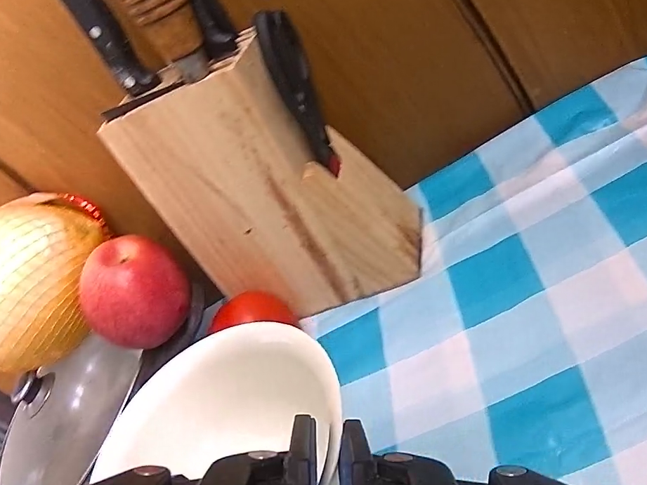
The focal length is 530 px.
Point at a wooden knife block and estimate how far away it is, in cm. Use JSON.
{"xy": [216, 152], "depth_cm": 30.7}
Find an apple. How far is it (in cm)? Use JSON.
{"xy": [133, 288], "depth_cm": 34.3}
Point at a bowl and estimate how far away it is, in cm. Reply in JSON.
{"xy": [235, 390], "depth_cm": 19.6}
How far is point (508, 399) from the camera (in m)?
0.27
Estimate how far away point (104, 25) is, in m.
0.27
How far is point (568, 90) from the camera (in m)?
0.36
